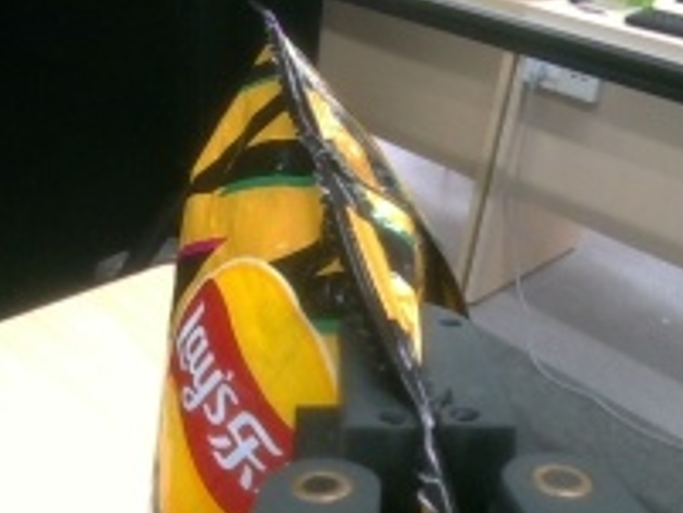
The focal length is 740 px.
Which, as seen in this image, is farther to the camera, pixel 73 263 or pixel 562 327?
pixel 562 327

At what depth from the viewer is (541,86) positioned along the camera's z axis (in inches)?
65.28

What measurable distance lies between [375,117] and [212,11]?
0.690 metres

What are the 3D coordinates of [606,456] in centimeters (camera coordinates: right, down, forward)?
(55.2, 41.9, 151.1)

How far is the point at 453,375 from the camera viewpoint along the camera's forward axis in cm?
9.1

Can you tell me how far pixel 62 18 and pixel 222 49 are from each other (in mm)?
329

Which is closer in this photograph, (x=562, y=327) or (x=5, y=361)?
(x=5, y=361)

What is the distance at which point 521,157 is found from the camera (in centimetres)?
175.3

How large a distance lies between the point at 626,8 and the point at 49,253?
4.384 ft

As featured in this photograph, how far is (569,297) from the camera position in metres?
2.056

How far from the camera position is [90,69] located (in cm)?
131.6

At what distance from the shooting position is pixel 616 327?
1945 mm

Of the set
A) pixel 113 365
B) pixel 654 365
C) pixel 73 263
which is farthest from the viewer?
pixel 654 365

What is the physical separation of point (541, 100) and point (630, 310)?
2.320 feet

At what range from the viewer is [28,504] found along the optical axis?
17.83 inches

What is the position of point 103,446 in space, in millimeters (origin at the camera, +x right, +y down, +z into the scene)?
(-166, 133, 503)

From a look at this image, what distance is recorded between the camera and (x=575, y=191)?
168.0cm

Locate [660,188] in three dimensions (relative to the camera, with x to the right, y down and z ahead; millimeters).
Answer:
(657, -137, 1540)

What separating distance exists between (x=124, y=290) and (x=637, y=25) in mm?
1270

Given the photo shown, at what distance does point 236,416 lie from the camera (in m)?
0.125

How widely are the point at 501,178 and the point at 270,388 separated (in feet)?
5.729

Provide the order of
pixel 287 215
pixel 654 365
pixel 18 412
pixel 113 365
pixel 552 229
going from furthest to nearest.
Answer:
pixel 552 229
pixel 654 365
pixel 113 365
pixel 18 412
pixel 287 215
